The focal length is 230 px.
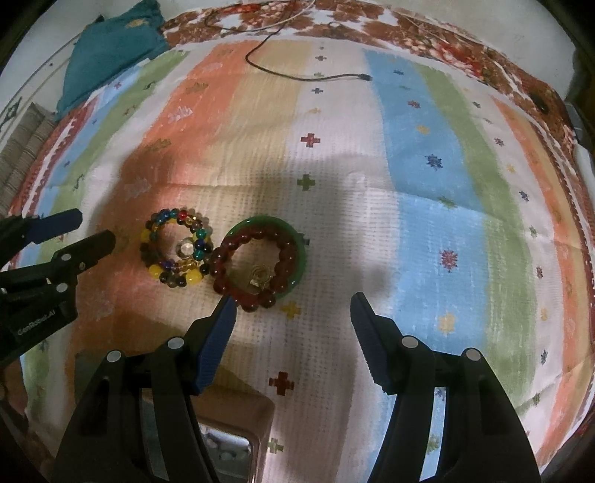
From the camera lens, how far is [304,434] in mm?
128

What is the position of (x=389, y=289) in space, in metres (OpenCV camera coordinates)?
(0.073, 0.037, 0.170)

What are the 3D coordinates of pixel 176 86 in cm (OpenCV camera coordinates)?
(-20.5, -26.7, 28.2)

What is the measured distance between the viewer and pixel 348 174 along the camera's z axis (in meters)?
0.20

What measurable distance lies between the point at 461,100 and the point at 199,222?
48.2cm

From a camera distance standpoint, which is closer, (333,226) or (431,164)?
(333,226)

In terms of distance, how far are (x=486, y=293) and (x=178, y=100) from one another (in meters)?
0.47

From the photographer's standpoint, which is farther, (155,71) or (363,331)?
(155,71)

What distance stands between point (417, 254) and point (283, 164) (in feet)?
0.49

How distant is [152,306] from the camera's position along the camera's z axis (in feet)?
0.54

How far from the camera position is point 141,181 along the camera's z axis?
21.1 centimetres

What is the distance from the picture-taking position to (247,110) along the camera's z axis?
24.8 cm

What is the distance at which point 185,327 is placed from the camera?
6.33 inches

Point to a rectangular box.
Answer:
(230, 438)

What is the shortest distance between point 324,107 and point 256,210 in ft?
0.54

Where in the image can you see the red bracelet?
(252, 268)

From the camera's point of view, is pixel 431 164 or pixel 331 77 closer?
pixel 431 164

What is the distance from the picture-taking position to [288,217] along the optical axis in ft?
0.64

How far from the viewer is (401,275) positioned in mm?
173
